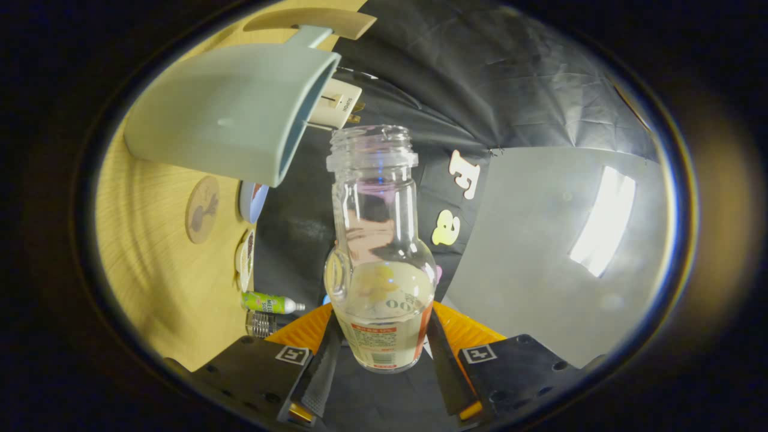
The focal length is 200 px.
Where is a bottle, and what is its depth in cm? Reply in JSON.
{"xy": [380, 282], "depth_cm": 8.6}
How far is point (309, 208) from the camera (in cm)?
76.4
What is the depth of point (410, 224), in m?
0.092
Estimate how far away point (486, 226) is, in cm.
141.6
